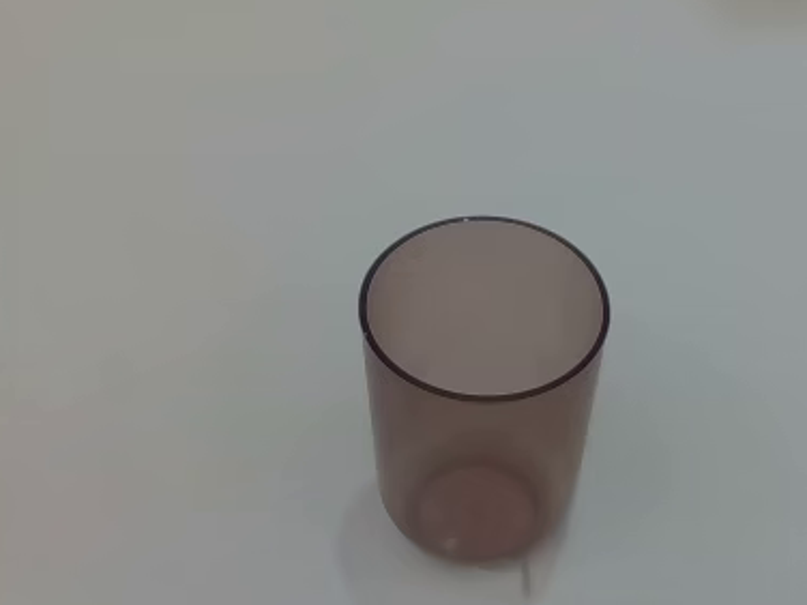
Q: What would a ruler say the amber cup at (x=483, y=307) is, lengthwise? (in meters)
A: 0.104m.
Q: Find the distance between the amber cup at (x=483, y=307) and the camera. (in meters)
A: Its depth is about 0.371m.
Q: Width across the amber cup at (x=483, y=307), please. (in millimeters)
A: Close to 60mm.
